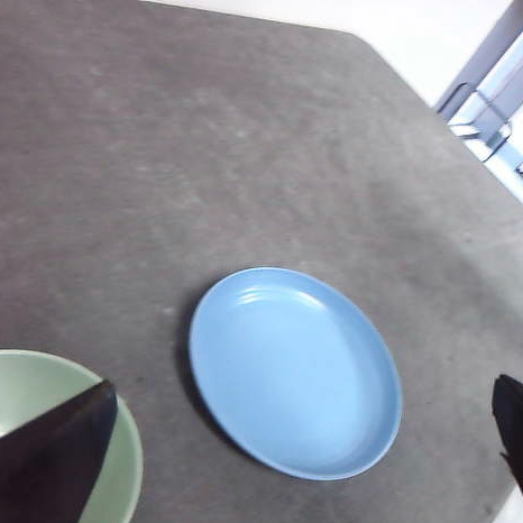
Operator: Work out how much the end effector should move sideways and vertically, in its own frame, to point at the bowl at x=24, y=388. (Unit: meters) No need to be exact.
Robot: Left by 0.17 m, down by 0.11 m.
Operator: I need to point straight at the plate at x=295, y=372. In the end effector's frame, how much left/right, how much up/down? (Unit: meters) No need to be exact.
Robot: Left by 0.01 m, down by 0.17 m.
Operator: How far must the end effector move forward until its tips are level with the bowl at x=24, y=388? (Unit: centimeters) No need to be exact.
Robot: 16 cm.
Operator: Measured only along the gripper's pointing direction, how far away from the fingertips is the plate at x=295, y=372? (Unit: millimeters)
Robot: 287 mm.
